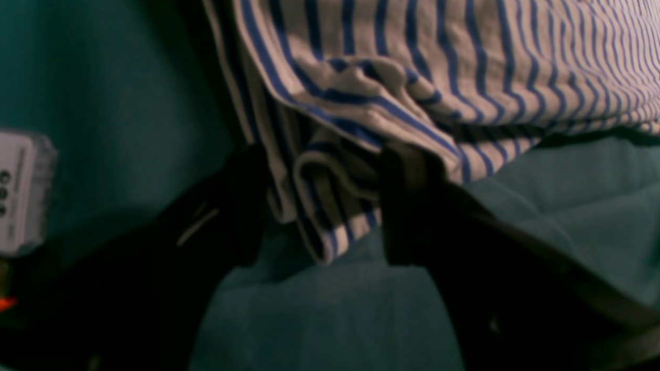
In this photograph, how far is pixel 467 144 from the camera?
6.65 inches

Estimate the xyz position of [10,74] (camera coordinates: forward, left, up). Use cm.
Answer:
(11.9, 13.5, 4.7)

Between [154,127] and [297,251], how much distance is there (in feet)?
0.31

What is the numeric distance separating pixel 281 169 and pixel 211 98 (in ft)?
0.16

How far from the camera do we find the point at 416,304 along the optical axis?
0.615 ft

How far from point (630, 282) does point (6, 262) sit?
0.45 m

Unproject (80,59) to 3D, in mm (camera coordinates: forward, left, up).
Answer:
(127, 111, 56)

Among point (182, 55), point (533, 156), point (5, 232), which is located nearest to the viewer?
point (5, 232)

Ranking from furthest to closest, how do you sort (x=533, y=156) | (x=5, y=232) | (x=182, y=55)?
(x=533, y=156), (x=182, y=55), (x=5, y=232)

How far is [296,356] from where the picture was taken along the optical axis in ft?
0.53

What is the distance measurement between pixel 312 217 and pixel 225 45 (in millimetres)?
92

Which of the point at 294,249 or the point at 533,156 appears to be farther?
the point at 533,156

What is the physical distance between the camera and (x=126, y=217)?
133mm

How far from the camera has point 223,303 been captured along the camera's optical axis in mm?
148

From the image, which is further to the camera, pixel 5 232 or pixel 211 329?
pixel 211 329

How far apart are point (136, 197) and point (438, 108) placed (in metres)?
0.15

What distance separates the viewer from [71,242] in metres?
0.13

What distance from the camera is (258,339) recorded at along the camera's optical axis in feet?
0.51

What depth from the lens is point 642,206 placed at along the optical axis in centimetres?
27.1

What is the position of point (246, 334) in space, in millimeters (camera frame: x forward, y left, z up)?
(152, 45, -80)

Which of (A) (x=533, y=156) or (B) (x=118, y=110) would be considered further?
(A) (x=533, y=156)

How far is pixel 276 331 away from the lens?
158 mm

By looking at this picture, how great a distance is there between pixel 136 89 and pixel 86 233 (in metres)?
0.07
